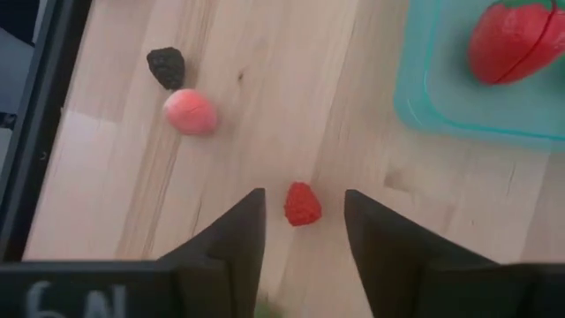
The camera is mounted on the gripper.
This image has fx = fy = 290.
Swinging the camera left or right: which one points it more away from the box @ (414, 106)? left
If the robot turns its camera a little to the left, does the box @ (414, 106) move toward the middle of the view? no
